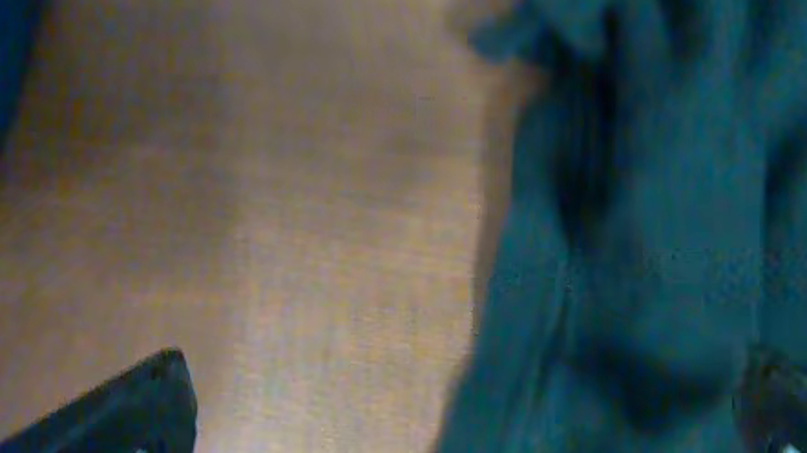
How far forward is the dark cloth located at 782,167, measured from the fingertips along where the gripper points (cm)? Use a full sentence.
The remaining forward travel before the fingers are even with the dark cloth located at 782,167 is 9 cm.
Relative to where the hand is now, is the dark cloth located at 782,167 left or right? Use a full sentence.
Relative to the gripper, the dark cloth located at 782,167 is on the right.
